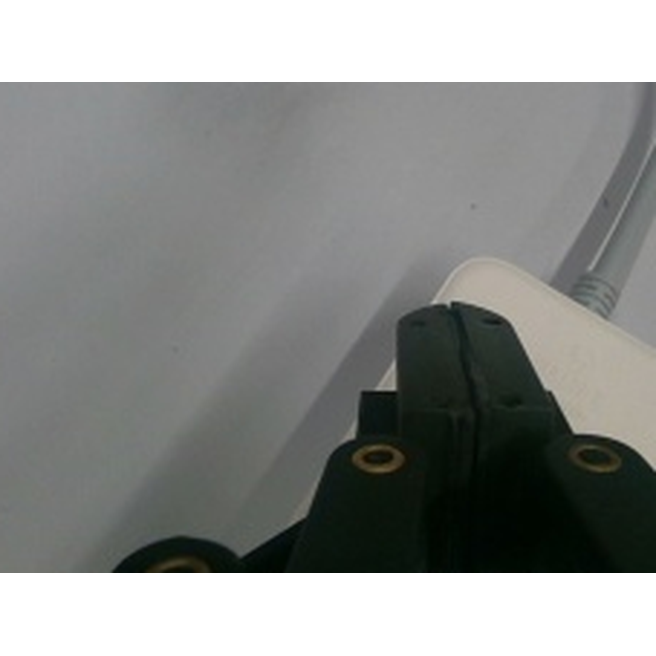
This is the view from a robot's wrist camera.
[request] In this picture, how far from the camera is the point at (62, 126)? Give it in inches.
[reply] Approximately 7.5 inches.
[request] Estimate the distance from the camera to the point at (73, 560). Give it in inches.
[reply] Approximately 5.8 inches.
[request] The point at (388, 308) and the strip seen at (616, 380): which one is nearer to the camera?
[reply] The strip seen at (616, 380).
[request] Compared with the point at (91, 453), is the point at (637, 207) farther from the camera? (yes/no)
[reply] Yes.
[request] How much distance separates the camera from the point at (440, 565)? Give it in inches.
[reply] Approximately 3.1 inches.
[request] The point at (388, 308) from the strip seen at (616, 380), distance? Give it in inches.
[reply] Approximately 2.5 inches.
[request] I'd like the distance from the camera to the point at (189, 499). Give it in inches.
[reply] Approximately 6.0 inches.
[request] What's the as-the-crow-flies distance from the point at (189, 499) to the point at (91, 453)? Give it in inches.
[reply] Approximately 1.0 inches.
